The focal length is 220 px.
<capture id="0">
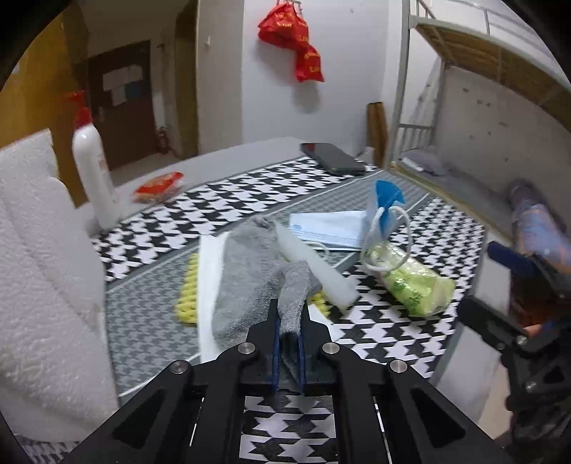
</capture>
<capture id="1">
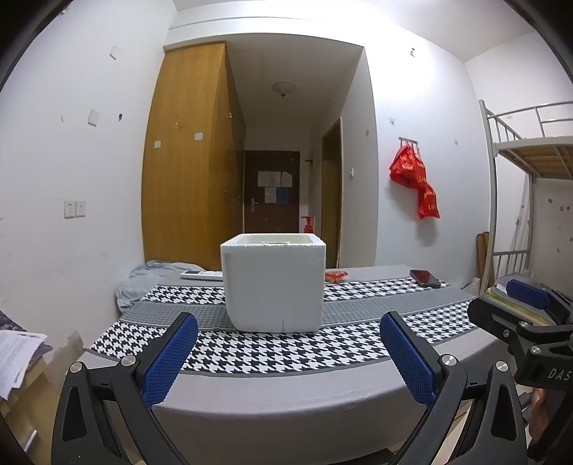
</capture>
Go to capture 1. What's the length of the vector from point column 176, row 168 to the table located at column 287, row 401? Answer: 168.0 centimetres
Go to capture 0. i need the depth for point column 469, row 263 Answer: 20.3 centimetres
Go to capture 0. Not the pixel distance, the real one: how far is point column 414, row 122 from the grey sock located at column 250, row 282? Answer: 233.6 centimetres
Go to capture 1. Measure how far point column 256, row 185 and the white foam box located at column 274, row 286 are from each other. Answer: 384.3 centimetres
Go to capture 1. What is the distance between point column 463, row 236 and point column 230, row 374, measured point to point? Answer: 233.0 centimetres
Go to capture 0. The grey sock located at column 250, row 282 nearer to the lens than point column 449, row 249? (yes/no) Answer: yes
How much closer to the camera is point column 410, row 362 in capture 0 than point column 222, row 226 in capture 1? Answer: 197.2 centimetres
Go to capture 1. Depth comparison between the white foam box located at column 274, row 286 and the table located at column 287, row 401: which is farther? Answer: the white foam box
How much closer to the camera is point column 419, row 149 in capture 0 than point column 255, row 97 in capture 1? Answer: 118.4 centimetres
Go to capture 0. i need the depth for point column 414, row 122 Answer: 163.3 centimetres
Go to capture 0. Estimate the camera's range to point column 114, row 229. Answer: 23.0 centimetres
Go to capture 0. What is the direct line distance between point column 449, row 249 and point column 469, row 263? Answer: 3.4 centimetres
